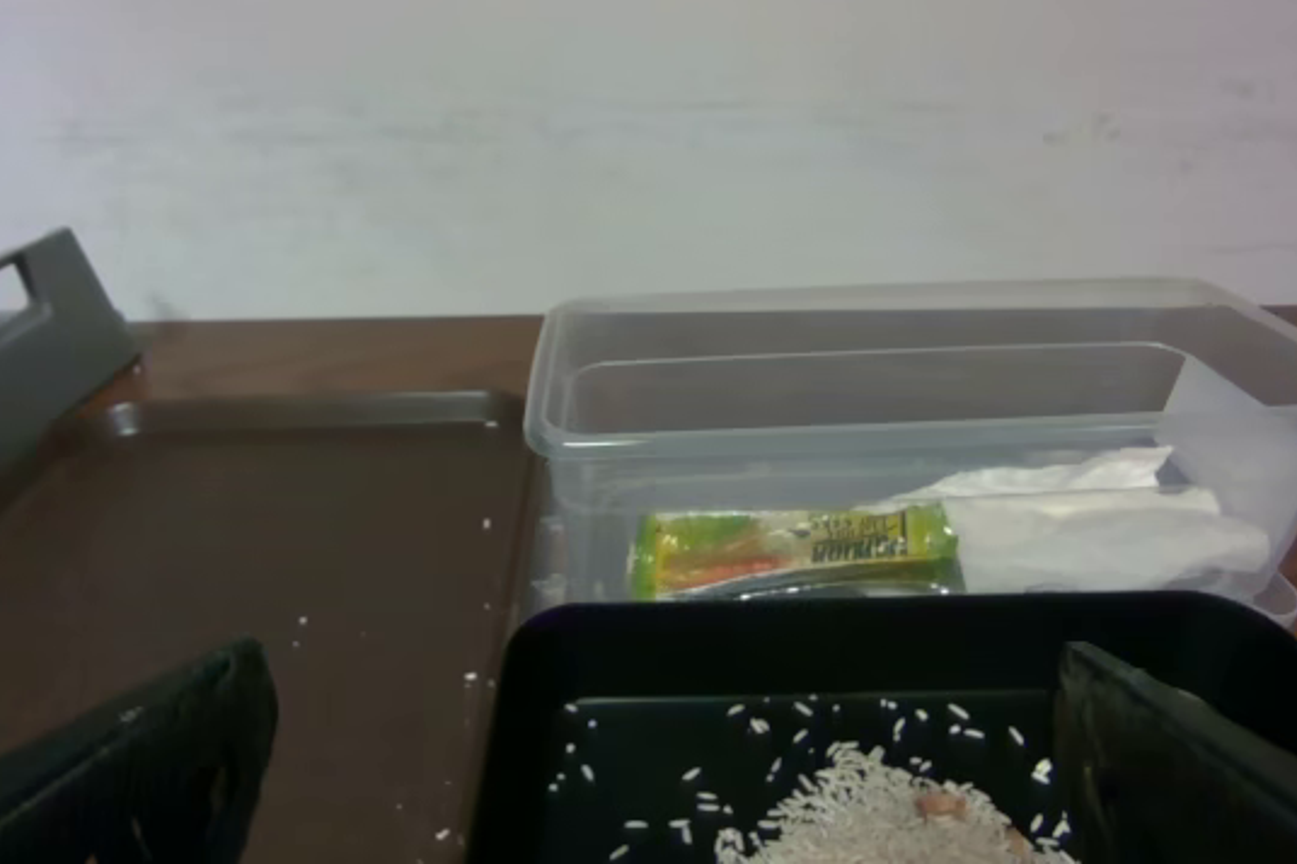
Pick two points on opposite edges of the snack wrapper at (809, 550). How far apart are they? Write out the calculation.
Physical span: about 13.5 cm
Opposite edges: (632, 555), (956, 547)
Apparent span = sqrt((956 - 632)^2 + (555 - 547)^2) = 324 px
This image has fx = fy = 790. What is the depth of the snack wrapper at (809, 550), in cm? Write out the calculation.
Depth = focal length * physical span / apparent span = 790 * 13.5 / 324 = 32.9 cm
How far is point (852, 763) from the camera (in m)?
0.268
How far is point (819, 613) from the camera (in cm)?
28.4
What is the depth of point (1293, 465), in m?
0.317
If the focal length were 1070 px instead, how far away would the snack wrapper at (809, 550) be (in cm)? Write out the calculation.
Depth = focal length * physical span / apparent span = 1070 * 13.5 / 324 = 44.6 cm
